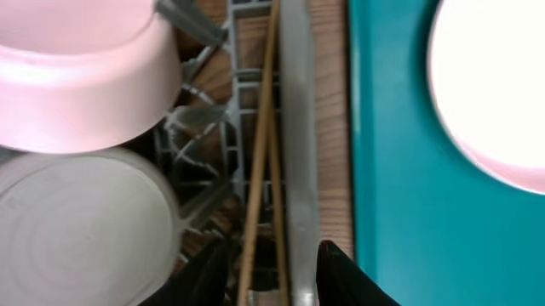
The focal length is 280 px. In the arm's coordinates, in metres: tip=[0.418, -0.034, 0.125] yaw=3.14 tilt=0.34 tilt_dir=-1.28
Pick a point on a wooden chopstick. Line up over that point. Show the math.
Wooden chopstick: at (266, 99)
Spot straight below the gripper: (288, 175)
Error right in the picture ≈ -0.016 m
Error up in the picture ≈ 0.059 m
Picture right, in the arm's axes = (cos(yaw), sin(yaw)) = (cos(3.14), sin(3.14)) = (-1.000, 0.002)
Picture up, in the arm's axes = (-sin(yaw), cos(yaw)) = (-0.002, -1.000)
Move = error right · picture right + error up · picture up = -0.016 · (-1.000, 0.002) + 0.059 · (-0.002, -1.000) = (0.016, -0.059) m
Target = tip + move = (0.418, -0.034) + (0.016, -0.059) = (0.434, -0.093) m
Length of the move = √(0.016² + (-0.059)²) = 0.061 m
Lined up already (within 0.02 m)? 0.061 ≥ 0.02, so no
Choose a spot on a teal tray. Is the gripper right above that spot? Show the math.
Teal tray: at (451, 226)
Spot straight below the gripper: (288, 175)
Error right in the picture ≈ 0.128 m
Error up in the picture ≈ -0.037 m
Picture right, in the arm's axes = (cos(yaw), sin(yaw)) = (cos(3.14), sin(3.14)) = (-1.000, 0.002)
Picture up, in the arm's axes = (-sin(yaw), cos(yaw)) = (-0.002, -1.000)
Move = error right · picture right + error up · picture up = 0.128 · (-1.000, 0.002) + (-0.037) · (-0.002, -1.000) = (-0.128, 0.037) m
Target = tip + move = (0.418, -0.034) + (-0.128, 0.037) = (0.290, 0.003) m
Length of the move = √((-0.128)² + 0.037²) = 0.133 m
Lined up (within 0.02 m)? 0.133 ≥ 0.02, so no
